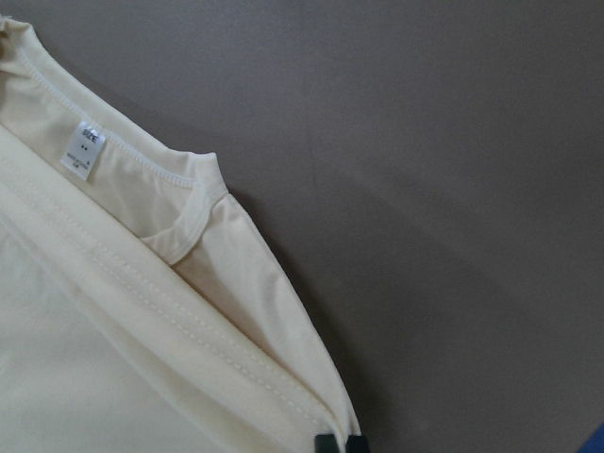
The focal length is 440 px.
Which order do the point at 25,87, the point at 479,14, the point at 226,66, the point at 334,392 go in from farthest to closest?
the point at 25,87 → the point at 226,66 → the point at 479,14 → the point at 334,392

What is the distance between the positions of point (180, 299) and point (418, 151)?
4.98 inches

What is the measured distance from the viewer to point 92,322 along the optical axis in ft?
0.72

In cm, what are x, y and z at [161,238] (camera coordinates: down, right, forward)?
(0.7, -7.0, 21.6)

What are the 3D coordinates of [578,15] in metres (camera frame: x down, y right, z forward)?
(-0.088, 0.116, 0.182)

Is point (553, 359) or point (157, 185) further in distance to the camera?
point (157, 185)

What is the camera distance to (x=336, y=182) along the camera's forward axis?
204 mm

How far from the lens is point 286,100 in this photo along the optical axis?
0.21 metres

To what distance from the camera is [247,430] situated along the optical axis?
182mm

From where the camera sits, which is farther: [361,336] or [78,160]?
[78,160]

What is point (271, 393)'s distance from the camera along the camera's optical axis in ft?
0.58

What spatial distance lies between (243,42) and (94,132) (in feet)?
0.30

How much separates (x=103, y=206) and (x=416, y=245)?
16.1 centimetres

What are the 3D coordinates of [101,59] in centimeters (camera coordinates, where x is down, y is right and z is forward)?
(-8.9, -10.9, 23.6)

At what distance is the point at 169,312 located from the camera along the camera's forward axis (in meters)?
0.20

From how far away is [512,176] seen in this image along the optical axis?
0.612 ft

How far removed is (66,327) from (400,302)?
17.1 centimetres

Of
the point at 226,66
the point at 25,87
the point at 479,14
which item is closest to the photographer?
the point at 479,14

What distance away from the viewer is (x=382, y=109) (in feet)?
0.66

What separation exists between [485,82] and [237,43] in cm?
11.9

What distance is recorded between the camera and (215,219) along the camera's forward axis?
0.675ft

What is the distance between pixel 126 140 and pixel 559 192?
0.677ft

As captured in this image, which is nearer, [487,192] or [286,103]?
[487,192]
